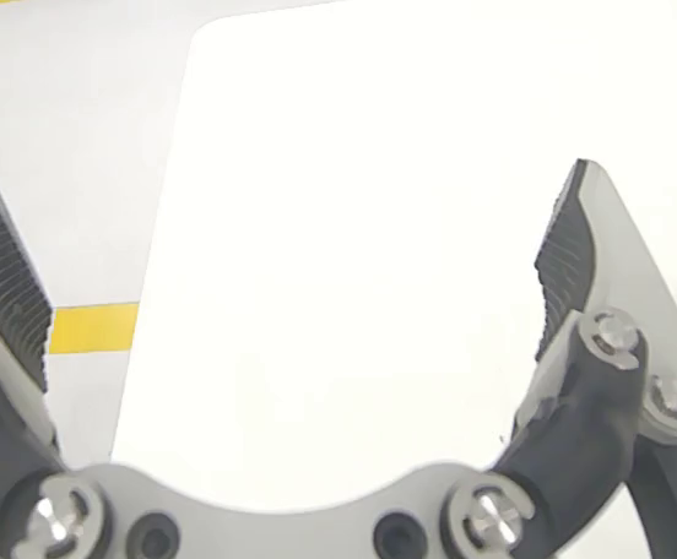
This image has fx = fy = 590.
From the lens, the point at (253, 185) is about 37.9 cm away.
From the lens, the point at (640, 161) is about 35.5 cm away.
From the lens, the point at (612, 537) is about 26.6 cm away.
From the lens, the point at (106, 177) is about 144.5 cm away.
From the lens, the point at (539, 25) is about 42.8 cm away.
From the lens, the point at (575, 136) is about 37.0 cm away.
